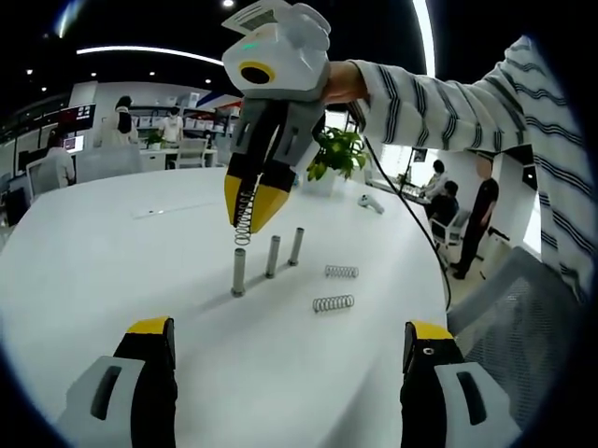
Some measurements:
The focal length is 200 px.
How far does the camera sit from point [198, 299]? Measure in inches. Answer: 7.6 in.
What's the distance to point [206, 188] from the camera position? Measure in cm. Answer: 62.7 cm.
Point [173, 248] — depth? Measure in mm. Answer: 268 mm.
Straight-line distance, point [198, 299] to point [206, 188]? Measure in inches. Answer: 20.7 in.
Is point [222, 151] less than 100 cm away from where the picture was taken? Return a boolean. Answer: False
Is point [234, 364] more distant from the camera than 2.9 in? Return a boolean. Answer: True
